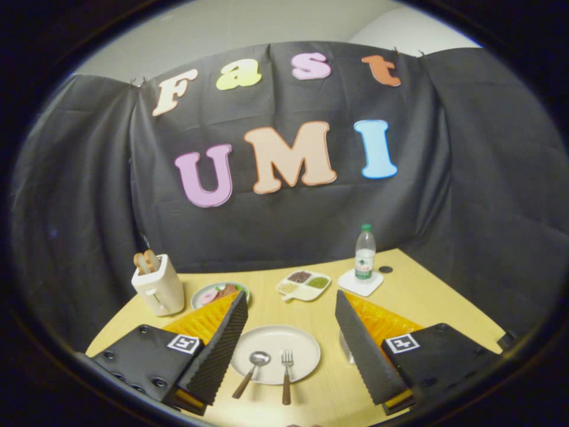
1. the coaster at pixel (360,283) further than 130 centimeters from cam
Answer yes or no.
no
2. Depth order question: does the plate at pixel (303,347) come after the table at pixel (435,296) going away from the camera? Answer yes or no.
no
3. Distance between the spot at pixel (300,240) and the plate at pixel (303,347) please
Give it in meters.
0.586
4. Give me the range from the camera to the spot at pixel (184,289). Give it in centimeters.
66.1
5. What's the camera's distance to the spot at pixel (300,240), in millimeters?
879
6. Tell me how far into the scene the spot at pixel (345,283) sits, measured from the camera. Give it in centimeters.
59.6
